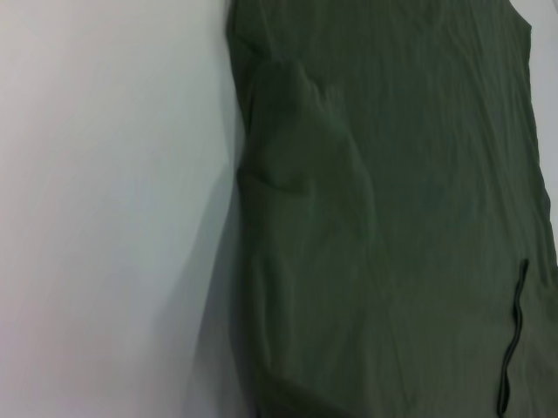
<question>what is distance of point (278, 212) to the camera
Answer in mm. Reply in plain English.</question>
<answer>Point (278, 212) sits about 231 mm away.</answer>
<question>What is the direct line distance between point (338, 345) and point (91, 265) in mm? Reply in plain English.</question>
<answer>roughly 131 mm</answer>
<question>Can you measure point (320, 104) to point (116, 91) in mm? Reply in plain English.</question>
<answer>Somewhere around 103 mm.</answer>
<question>camera-to-point (327, 333) minus camera-to-point (25, 295) in mm? Reply in plain English.</question>
<answer>My estimate is 98 mm.</answer>
